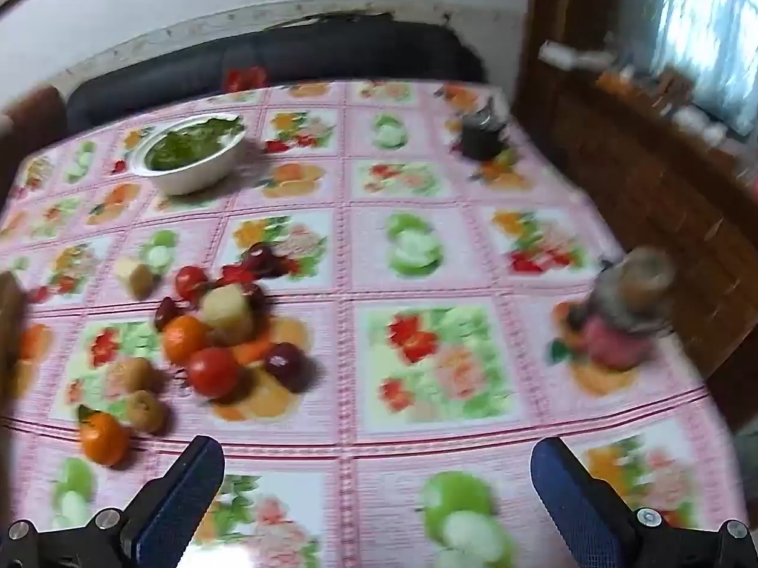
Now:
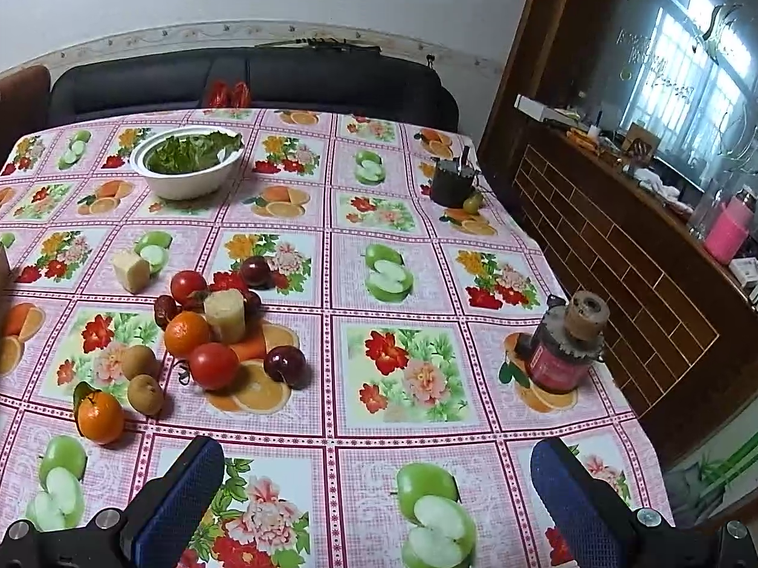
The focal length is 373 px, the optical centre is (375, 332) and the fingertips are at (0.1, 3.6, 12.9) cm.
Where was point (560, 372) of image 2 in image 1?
[617, 348]
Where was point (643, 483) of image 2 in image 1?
[712, 478]
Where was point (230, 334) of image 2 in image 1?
[233, 334]
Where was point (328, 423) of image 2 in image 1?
[343, 428]
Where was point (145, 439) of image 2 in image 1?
[151, 457]
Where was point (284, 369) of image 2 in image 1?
[281, 371]
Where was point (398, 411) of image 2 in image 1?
[426, 408]
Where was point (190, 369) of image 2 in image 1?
[189, 378]
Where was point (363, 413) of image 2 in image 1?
[385, 413]
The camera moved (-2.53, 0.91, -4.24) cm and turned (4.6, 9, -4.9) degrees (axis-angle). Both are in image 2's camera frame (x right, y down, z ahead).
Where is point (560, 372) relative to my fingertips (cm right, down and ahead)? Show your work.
Match in image 1: (617, 348)
Lens distortion: too large to triangulate
Estimated depth ≈ 27.8 cm
Right of the camera ≈ 15.1 cm
Down from the camera ≈ 3.3 cm
From the fingertips = (right, down, depth) − fingertips = (15.1, 3.3, 27.8) − (0.1, 3.6, 12.9) = (15.0, -0.3, 14.9) cm
If I closed now, would that point be between the fingertips? no
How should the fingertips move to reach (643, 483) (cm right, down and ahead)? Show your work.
Match in image 1: (712, 478)
Lens distortion: too large to triangulate
Estimated depth ≈ 23.3 cm
Right of the camera ≈ 22.4 cm
Down from the camera ≈ 12.7 cm
From the fingertips = (right, down, depth) − fingertips = (22.4, 12.7, 23.3) − (0.1, 3.6, 12.9) = (22.3, 9.1, 10.4) cm
If I closed now, would that point be between the fingertips? no
